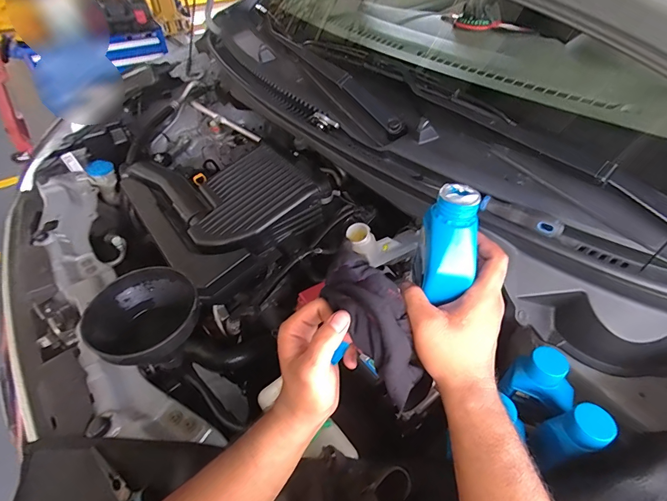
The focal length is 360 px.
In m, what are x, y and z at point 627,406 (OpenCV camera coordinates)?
(0.371, 0.197, 0.456)

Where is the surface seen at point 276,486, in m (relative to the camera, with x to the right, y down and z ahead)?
(-0.052, 0.219, 0.335)

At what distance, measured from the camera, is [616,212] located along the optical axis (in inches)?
18.66

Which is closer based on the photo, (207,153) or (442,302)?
(442,302)

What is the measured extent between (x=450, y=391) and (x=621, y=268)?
0.289 meters

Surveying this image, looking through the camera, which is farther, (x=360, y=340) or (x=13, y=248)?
(x=13, y=248)

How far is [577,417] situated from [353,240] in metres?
0.372

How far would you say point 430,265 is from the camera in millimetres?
321

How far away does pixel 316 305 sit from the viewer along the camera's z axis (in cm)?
34.2

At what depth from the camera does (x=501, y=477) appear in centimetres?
26.6

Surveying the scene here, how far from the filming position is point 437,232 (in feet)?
1.055

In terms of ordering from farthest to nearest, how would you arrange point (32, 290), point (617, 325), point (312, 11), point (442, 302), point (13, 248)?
point (312, 11) → point (13, 248) → point (32, 290) → point (617, 325) → point (442, 302)

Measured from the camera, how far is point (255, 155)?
0.800m

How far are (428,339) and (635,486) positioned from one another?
9.03 inches

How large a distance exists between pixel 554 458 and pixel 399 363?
9.48 inches

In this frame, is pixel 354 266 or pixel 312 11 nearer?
pixel 354 266

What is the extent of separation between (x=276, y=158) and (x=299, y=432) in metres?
0.581

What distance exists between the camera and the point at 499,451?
0.897ft

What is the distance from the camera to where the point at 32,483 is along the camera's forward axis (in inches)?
17.61

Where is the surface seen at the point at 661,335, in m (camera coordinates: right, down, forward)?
(0.401, 0.104, 0.442)

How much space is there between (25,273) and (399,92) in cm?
80.0

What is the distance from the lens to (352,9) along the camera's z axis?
5.593 ft

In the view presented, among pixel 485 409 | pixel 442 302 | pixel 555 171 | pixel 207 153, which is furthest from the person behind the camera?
pixel 207 153
